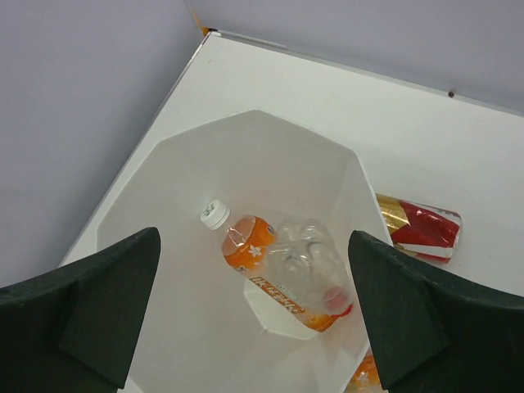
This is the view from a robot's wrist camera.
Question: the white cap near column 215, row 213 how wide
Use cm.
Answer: That'd be about 3 cm.

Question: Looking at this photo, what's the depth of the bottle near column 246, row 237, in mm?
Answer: I'd estimate 349 mm.

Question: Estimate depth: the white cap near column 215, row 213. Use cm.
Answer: Estimated at 34 cm.

